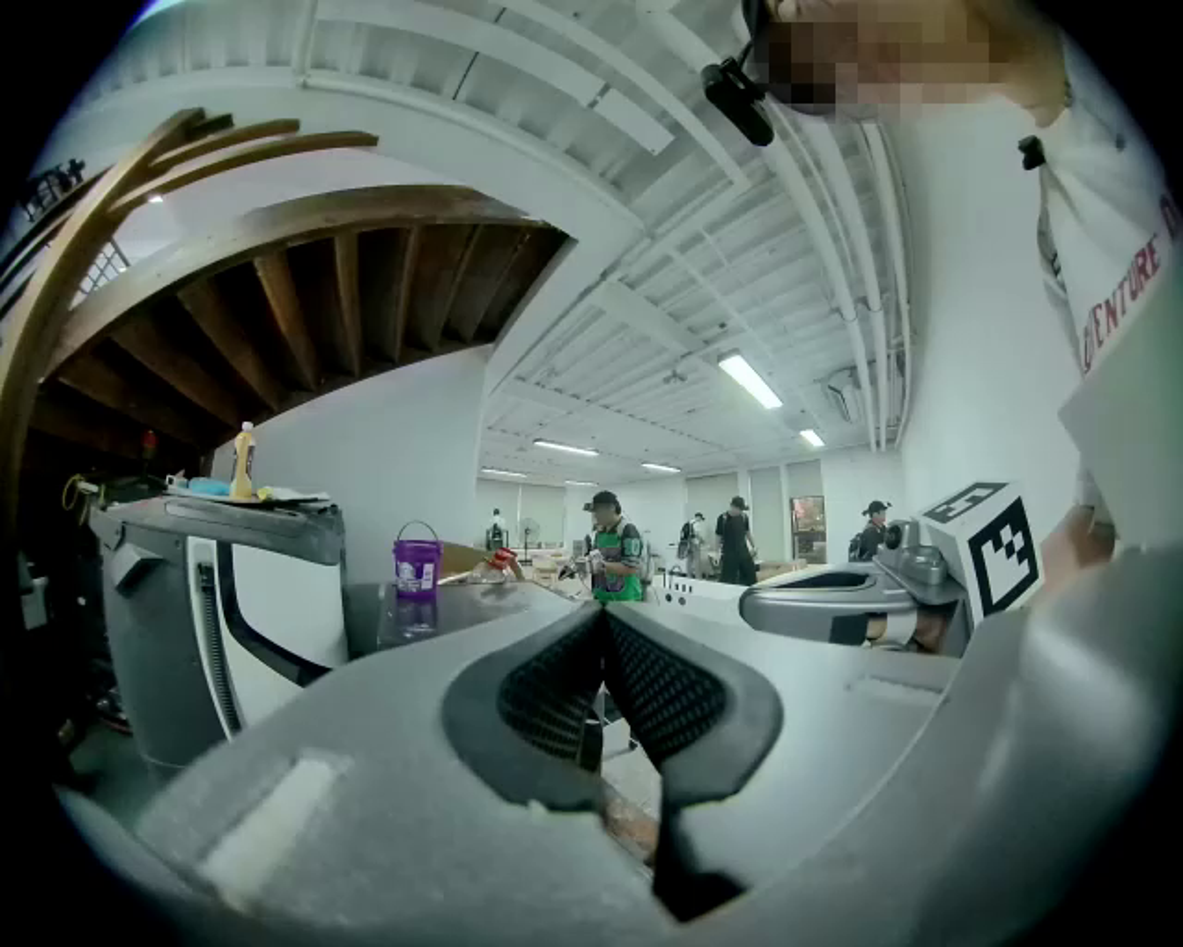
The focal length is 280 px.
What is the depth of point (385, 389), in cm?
160.0
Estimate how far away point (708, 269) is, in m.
1.441
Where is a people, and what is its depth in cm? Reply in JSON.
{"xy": [618, 548], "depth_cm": 198.6}
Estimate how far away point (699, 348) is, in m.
2.137
